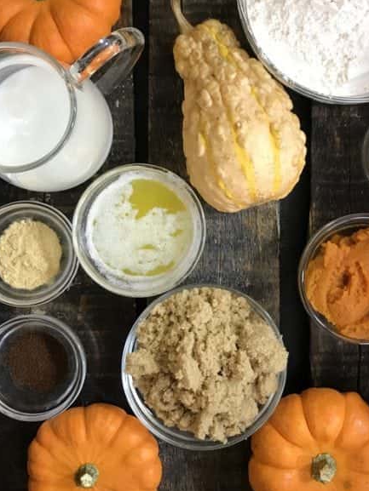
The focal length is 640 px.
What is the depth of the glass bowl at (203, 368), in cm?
42.9
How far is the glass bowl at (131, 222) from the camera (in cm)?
43.1
